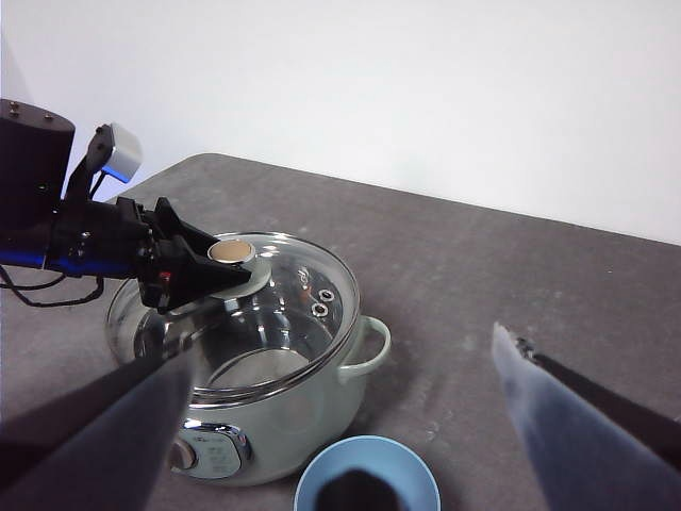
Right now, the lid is 0.441 meters from the gripper tips.
